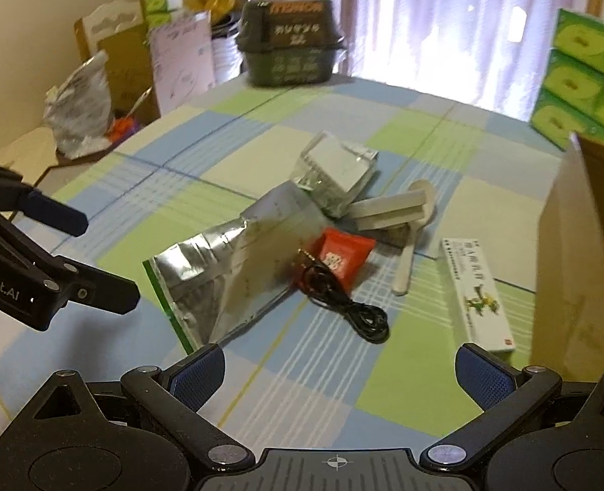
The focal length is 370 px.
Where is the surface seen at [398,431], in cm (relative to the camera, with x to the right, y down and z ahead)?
(6.4, 12.7, 22.7)

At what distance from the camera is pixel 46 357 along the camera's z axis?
0.876 ft

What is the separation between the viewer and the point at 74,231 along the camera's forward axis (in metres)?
0.238

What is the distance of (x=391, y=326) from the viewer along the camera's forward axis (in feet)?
0.964

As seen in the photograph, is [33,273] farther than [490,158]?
No

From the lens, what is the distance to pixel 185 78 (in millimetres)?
1283

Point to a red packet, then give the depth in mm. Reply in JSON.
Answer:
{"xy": [343, 256], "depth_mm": 323}

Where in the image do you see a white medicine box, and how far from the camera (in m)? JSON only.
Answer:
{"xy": [481, 296], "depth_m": 0.279}

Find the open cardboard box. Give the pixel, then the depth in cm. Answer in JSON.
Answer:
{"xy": [583, 271], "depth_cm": 19.2}

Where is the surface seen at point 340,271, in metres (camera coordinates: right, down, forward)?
(0.032, 0.022, 0.315)

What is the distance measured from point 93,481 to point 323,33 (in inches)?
28.38

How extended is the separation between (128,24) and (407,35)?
117.9 cm

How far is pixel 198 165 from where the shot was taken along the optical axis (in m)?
0.486

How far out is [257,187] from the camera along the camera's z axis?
1.452ft

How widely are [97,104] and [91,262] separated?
3.207 feet

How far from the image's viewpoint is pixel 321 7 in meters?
0.589

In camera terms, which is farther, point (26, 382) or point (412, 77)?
point (412, 77)

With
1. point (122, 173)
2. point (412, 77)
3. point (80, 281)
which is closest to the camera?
point (80, 281)

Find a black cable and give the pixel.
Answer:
(353, 306)

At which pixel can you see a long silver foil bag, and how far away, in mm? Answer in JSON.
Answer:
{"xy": [233, 271], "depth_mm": 282}

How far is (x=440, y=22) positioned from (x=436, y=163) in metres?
1.148

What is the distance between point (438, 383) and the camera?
0.832ft

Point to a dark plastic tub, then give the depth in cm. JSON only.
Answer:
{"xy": [288, 43], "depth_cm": 61.2}
